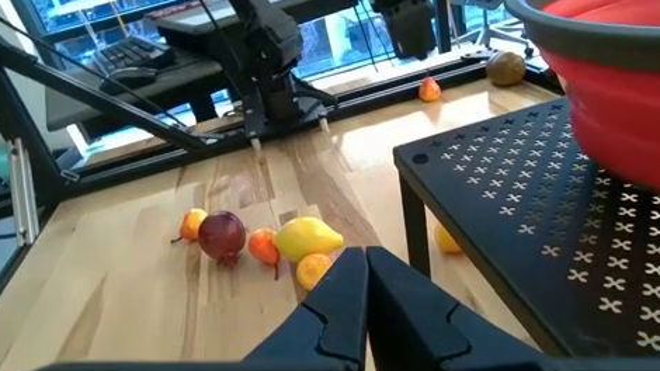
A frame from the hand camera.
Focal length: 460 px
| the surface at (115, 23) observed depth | 332 cm |
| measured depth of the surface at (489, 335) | 6 cm |
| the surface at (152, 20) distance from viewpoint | 121 cm |
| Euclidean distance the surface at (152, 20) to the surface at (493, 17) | 279 cm |
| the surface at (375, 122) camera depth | 68 cm |
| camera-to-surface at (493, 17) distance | 331 cm |
